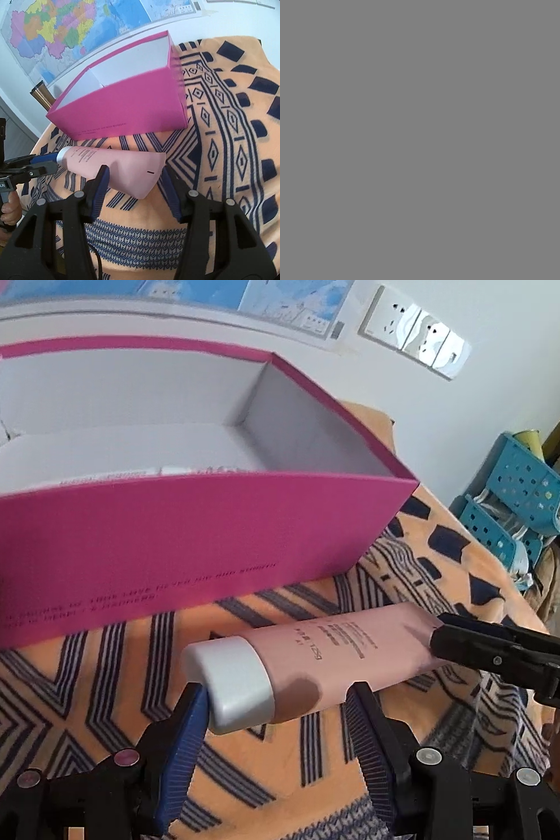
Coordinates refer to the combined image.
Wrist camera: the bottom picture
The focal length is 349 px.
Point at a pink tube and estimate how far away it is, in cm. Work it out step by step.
Pixel: (335, 662)
Edge pixels: (307, 621), (326, 708)
Size in pixels = √((326 − 307)² + (708 − 621)²) = 89 px
Physical size ≈ 4.0 cm
Depth = focal length × physical size ÷ size in pixels = 349 × 4.0 ÷ 89 = 15.7 cm
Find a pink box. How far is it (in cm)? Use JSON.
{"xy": [142, 565], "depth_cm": 15.8}
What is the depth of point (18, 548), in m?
0.11
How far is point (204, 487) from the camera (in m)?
0.14
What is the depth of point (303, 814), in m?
0.15
